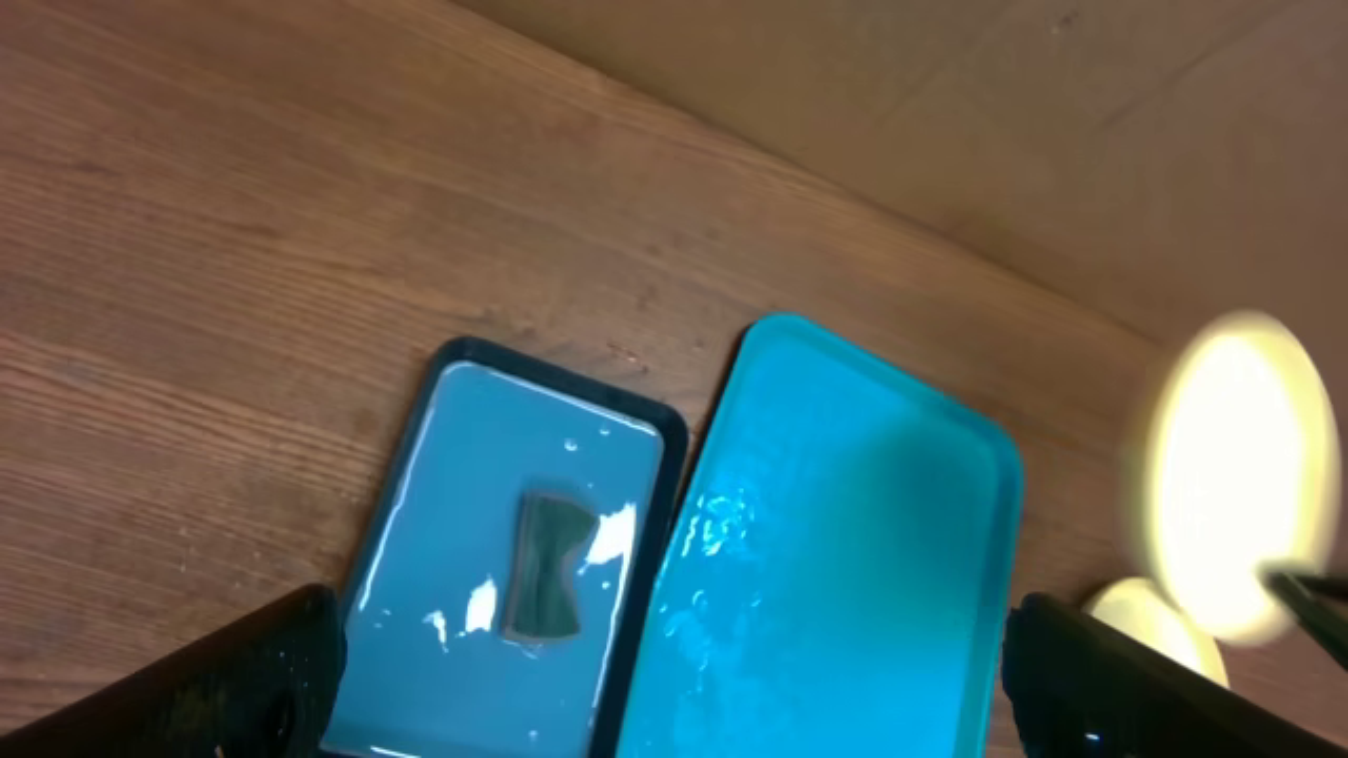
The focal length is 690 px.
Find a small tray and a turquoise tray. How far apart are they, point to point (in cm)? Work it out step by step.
Small tray: at (521, 430), depth ≈ 49.2 cm
Turquoise tray: at (822, 634), depth ≈ 53.5 cm
Gap across the image ≈ 27.9 cm
Depth gap = 53.5 - 49.2 = 4.3 cm
Straight-line distance = √(gap across the image² + depth gap²) = √(27.9² + 4.3²) = 28.2 cm
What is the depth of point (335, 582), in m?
0.429
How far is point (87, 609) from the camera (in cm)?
38.2
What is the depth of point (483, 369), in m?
0.493
